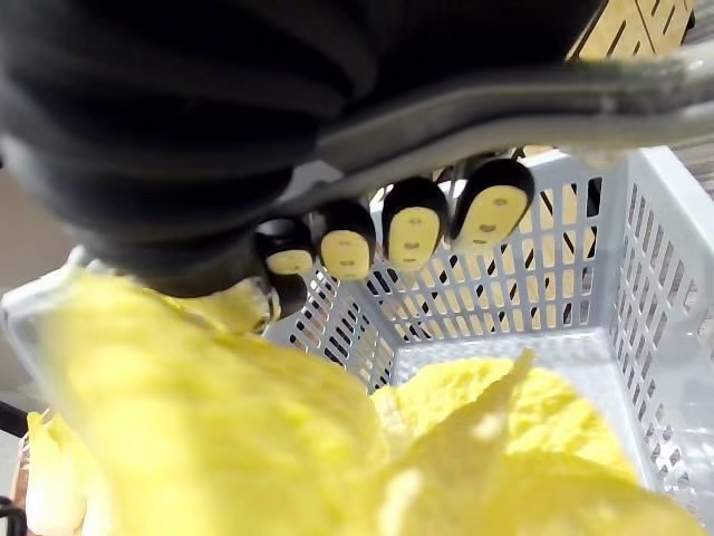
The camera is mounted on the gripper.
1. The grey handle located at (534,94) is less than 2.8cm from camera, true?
no
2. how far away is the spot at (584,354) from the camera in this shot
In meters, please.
~0.306m
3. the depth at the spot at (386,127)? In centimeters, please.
~6.3cm
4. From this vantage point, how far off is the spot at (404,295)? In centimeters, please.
~35.2cm
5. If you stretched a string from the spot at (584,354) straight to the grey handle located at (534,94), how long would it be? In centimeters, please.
~32.4cm
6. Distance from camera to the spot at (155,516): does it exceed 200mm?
no
